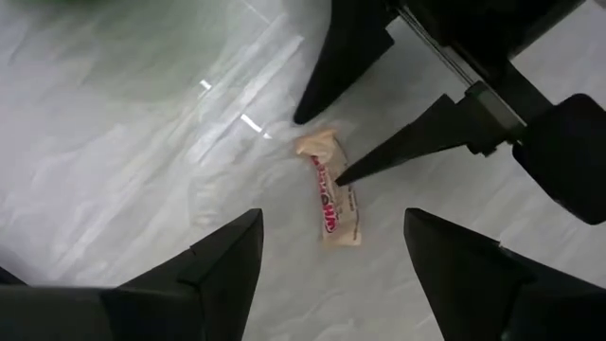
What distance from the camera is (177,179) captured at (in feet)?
0.612

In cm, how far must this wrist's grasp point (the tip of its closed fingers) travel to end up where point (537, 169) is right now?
8.0

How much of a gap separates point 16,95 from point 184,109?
0.297 feet

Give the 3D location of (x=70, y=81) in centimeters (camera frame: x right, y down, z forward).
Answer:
(-13.6, -5.3, 17.5)

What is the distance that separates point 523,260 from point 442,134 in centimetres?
8.4

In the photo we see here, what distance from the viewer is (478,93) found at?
0.413 ft

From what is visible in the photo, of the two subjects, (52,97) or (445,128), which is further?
(52,97)

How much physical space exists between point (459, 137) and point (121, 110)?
18.3 centimetres

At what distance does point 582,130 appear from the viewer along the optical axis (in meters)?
0.107

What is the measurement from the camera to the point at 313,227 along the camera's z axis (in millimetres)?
201

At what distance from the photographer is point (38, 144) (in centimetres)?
17.4

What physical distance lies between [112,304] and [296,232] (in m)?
0.164

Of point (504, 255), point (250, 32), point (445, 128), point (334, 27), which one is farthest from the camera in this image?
point (250, 32)

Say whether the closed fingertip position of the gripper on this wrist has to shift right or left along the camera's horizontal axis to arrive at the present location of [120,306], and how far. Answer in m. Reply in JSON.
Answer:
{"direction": "left", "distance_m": 0.034}

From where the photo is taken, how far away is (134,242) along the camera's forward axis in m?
0.184

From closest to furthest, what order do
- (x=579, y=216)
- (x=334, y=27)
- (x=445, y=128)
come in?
(x=579, y=216)
(x=445, y=128)
(x=334, y=27)

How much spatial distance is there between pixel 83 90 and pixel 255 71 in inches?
3.92

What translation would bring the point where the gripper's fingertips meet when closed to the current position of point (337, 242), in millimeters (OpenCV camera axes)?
(11, 26, 94)

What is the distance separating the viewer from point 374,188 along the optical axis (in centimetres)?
20.5

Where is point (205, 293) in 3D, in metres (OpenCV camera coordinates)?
(-0.020, 0.024, 0.062)

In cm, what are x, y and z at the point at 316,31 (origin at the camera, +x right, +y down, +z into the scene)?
(0.7, -9.1, 19.5)

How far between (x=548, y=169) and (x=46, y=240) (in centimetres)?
25.2

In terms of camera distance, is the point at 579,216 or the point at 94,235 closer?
the point at 579,216

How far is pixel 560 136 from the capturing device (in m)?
0.110

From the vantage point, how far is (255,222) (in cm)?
9.4

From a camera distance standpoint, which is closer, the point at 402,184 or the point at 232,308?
the point at 232,308

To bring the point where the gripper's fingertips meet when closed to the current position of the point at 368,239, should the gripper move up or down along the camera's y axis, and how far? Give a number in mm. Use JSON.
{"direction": "down", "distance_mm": 25}
